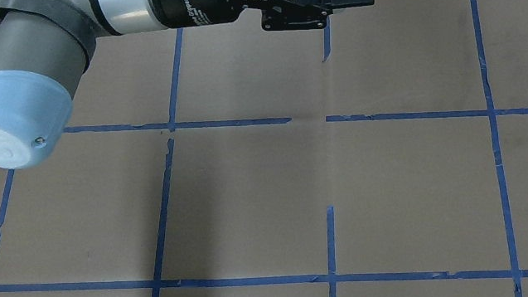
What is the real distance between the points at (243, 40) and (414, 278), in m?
0.461
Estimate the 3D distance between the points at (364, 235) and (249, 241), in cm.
16.0
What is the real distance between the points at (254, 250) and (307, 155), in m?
0.159
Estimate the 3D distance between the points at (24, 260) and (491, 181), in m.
0.674
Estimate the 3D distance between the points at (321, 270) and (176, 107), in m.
0.340
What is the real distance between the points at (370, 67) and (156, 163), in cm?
36.2
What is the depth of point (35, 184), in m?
0.868
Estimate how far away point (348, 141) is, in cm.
86.7
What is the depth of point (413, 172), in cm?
84.0
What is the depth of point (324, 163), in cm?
85.5
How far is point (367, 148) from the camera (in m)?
0.862
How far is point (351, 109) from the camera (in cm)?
89.2
